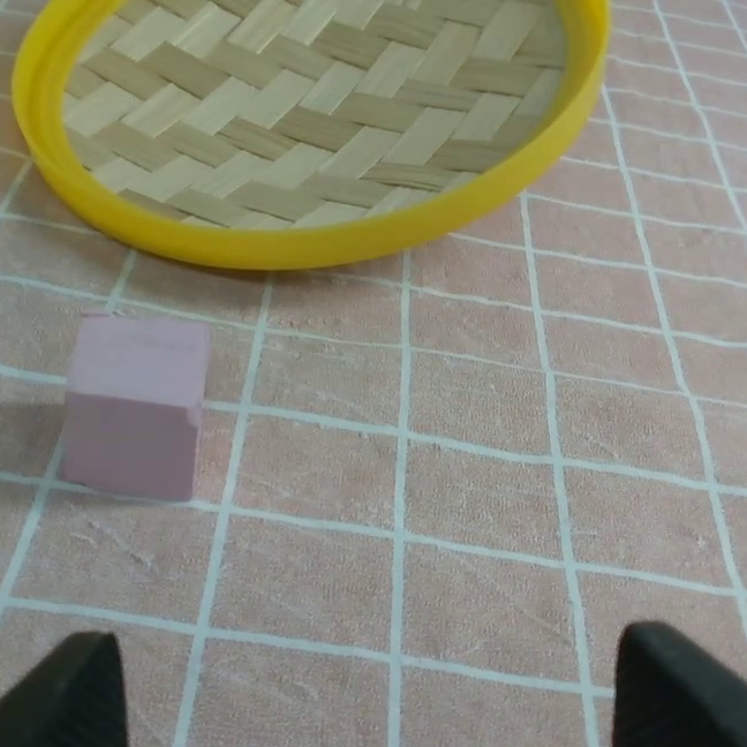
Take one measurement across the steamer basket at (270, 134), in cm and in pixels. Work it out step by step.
True size ≈ 20.0 cm
Edges: (24, 134), (576, 134)
Size in pixels = 576 - 24 = 552 px
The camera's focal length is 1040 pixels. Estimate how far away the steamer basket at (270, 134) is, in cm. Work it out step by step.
Depth = focal length * true size / size in pixels = 1040 * 20.0 / 552 = 37.7 cm
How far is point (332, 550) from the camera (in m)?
0.282
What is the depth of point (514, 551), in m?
0.292
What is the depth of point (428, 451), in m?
0.316
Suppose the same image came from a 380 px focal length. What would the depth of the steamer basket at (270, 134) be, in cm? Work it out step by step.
Depth = focal length * true size / size in pixels = 380 * 20.0 / 552 = 13.8 cm
